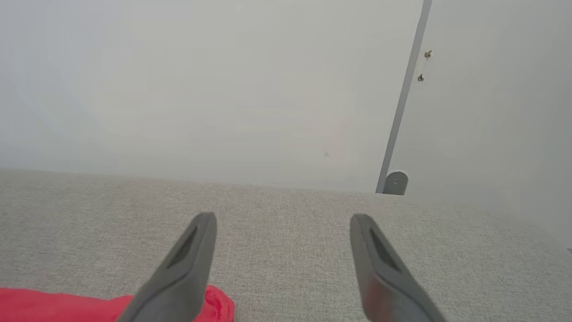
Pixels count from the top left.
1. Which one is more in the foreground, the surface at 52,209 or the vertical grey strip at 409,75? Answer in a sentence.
Of the surface at 52,209 and the vertical grey strip at 409,75, the lower depth value goes to the surface at 52,209.
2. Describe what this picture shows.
Two dark gripper fingers reach over a speckled grey surface with a piece of red fabric at the lower left, in front of a pale wall with a slanted grey strip.
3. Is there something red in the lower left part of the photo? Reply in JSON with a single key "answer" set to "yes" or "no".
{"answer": "yes"}
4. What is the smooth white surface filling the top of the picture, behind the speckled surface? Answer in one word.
Wall
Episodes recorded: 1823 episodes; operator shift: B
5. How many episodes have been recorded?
1823 episodes
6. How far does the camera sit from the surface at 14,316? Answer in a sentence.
The depth of the surface at 14,316 is 21.7cm.
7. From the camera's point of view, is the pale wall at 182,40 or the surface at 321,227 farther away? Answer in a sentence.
Between the surface at 321,227 and the pale wall at 182,40, the more distant from the lens is the pale wall at 182,40.
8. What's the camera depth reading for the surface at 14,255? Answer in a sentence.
From the lens, the surface at 14,255 is about 26.8cm away.
